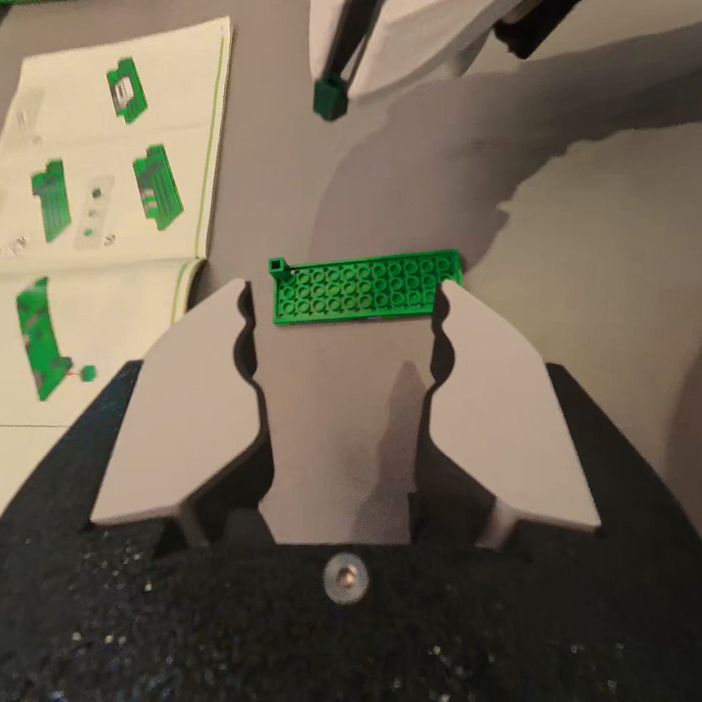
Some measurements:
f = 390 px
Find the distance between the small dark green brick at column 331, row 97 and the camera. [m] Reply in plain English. The small dark green brick at column 331, row 97 sits 0.105 m from the camera.
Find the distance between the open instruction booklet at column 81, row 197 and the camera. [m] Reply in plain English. The open instruction booklet at column 81, row 197 sits 0.241 m from the camera.
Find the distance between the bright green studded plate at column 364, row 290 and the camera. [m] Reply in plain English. The bright green studded plate at column 364, row 290 sits 0.198 m from the camera.
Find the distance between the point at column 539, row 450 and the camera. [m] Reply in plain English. The point at column 539, row 450 sits 0.074 m from the camera.
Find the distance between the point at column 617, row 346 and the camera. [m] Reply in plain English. The point at column 617, row 346 sits 0.180 m from the camera.
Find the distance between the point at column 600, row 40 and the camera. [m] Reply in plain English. The point at column 600, row 40 sits 0.220 m from the camera.
